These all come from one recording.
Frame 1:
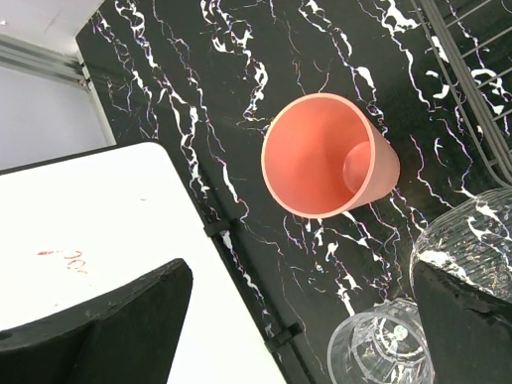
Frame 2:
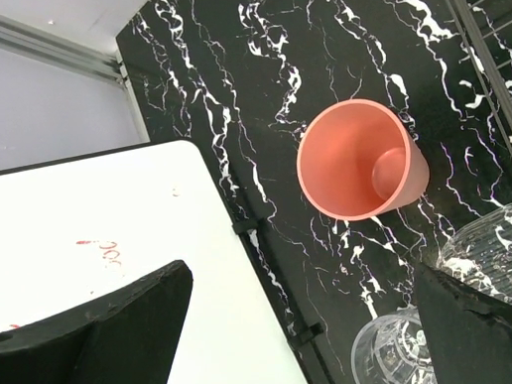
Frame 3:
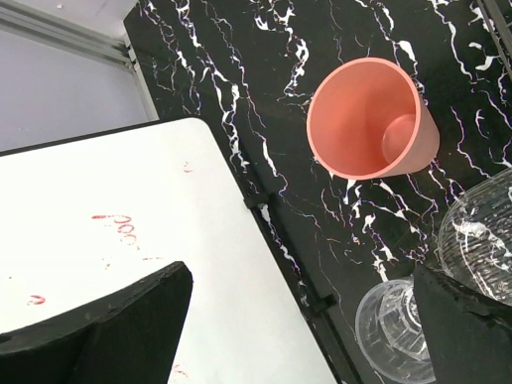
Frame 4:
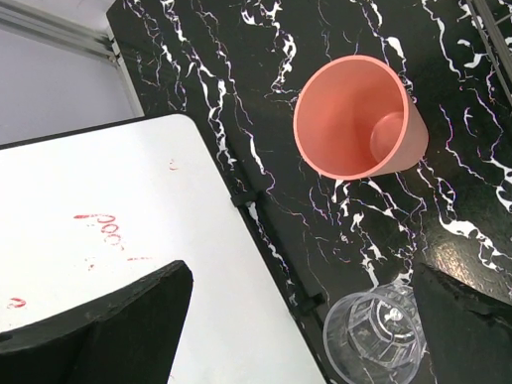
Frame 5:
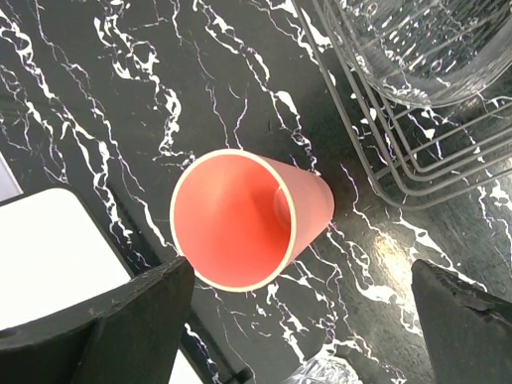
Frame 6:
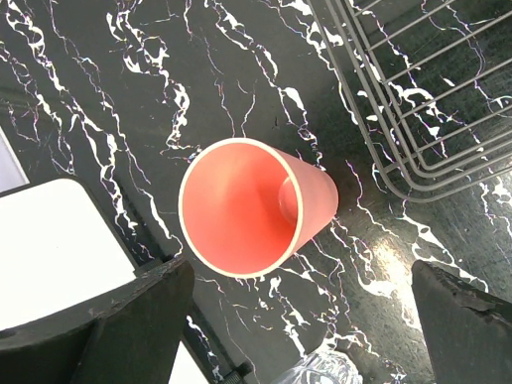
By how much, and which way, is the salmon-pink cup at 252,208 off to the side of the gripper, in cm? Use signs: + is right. -4.6
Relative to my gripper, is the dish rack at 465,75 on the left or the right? right
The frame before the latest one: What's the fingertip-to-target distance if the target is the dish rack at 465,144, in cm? 21.1
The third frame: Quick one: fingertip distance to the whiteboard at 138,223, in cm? 31.6
